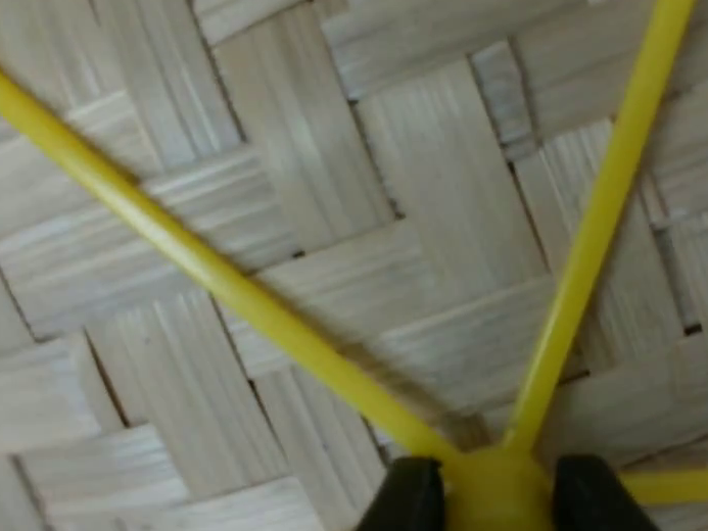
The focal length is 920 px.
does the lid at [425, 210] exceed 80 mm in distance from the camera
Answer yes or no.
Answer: yes
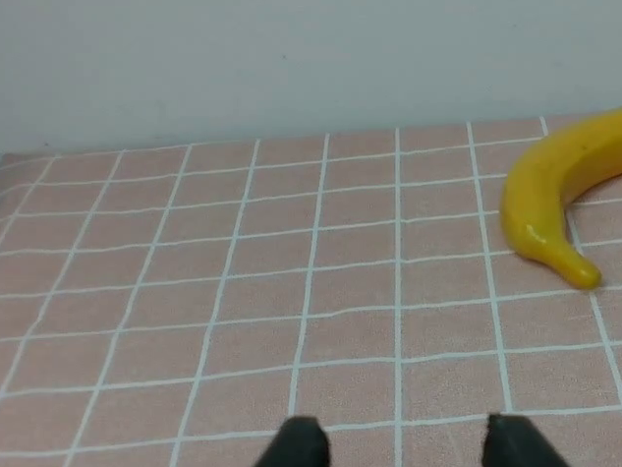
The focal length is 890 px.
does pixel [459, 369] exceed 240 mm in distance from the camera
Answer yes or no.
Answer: yes
